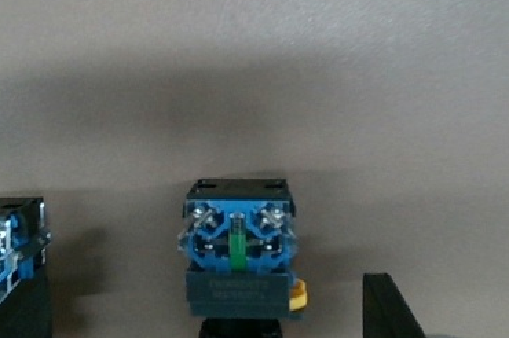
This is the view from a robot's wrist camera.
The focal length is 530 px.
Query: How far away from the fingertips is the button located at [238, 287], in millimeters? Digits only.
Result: 13
